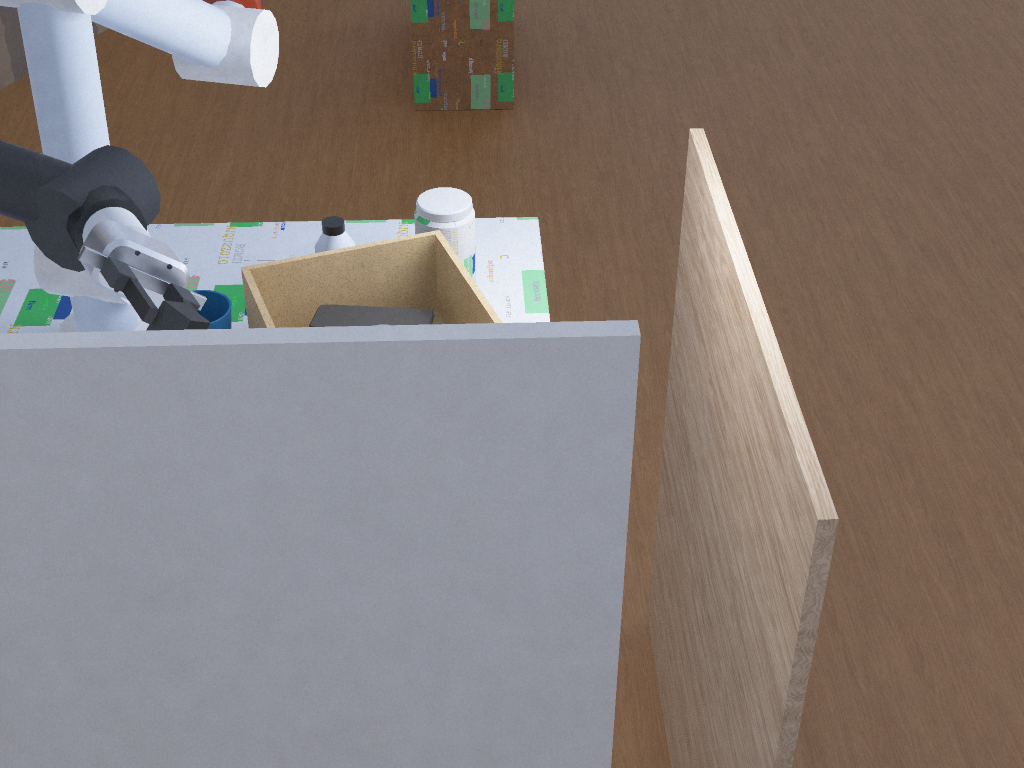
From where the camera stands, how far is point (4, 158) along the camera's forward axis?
1365mm

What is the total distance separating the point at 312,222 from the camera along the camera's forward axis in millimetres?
2059

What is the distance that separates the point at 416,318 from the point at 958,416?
179.7 centimetres

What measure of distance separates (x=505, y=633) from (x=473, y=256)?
31.10 inches

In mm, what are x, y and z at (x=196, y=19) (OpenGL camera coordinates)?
(-384, 444, -1695)

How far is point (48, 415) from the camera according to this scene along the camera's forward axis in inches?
40.02

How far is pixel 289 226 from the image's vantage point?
204.9 cm

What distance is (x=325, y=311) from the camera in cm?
174.3

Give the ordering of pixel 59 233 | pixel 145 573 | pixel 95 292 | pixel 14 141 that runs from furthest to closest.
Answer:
pixel 14 141
pixel 95 292
pixel 59 233
pixel 145 573

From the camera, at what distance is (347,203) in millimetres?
3911

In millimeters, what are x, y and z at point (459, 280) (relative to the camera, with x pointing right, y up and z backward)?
(-65, 129, -1731)

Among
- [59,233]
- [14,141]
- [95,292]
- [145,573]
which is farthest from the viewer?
[14,141]

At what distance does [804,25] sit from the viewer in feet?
16.333

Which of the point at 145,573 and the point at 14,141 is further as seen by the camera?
the point at 14,141

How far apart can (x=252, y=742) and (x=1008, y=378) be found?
8.069 feet

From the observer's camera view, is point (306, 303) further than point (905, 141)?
No

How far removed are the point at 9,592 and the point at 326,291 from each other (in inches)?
29.16

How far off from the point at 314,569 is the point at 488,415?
207mm

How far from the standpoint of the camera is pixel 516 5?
5127 mm

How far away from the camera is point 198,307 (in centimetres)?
127.3

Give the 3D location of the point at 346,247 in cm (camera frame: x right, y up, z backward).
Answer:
(-21.0, 17.3, -176.6)

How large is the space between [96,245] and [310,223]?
79.9 cm

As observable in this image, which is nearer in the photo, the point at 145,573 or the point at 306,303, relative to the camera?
the point at 145,573
